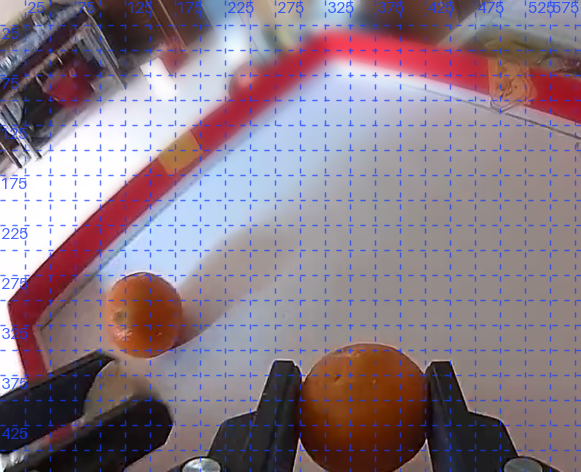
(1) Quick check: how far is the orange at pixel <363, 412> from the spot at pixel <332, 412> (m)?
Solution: 0.007
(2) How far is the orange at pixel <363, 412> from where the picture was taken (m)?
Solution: 0.100
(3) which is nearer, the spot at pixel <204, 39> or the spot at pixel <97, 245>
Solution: spot at pixel <97, 245>
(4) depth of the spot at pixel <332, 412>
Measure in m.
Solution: 0.102
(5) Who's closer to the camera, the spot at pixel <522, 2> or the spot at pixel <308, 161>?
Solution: spot at pixel <308, 161>
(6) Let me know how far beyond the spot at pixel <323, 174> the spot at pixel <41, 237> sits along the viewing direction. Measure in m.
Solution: 2.008
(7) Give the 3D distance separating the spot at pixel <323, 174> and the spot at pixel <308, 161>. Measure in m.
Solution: 0.017
